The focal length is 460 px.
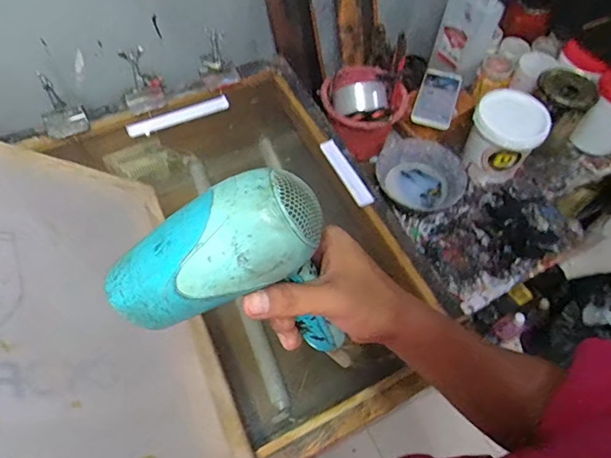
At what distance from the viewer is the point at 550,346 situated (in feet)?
4.335

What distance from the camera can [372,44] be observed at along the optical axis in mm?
919

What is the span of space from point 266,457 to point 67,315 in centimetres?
25.1

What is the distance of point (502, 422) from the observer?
0.398 meters

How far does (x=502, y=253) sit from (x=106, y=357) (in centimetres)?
62.4

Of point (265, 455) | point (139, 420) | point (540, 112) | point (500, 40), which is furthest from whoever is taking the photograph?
point (500, 40)

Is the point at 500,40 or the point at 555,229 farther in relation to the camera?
the point at 500,40

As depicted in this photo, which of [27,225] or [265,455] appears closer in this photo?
[27,225]

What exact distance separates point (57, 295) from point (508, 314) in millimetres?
1233

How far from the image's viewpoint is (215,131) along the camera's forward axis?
0.939m

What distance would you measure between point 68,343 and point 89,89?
0.593 metres

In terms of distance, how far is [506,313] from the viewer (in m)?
1.331

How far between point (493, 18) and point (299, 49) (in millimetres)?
364

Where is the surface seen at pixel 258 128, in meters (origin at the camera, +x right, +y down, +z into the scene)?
(-0.092, -0.196, 0.902)

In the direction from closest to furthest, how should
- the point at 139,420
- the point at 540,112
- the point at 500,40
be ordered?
the point at 139,420
the point at 540,112
the point at 500,40

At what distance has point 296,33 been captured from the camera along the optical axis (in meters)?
0.855

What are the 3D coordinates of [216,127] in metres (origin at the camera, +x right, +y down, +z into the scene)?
(-0.180, -0.206, 0.931)

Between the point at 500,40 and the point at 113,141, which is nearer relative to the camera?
the point at 113,141

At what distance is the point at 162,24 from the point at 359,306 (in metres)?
0.709

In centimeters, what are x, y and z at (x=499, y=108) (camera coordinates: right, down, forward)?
(33.3, -20.6, 79.1)

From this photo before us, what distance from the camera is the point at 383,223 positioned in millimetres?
650

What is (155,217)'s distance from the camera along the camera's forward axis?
1.921 ft

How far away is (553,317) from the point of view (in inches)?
51.65
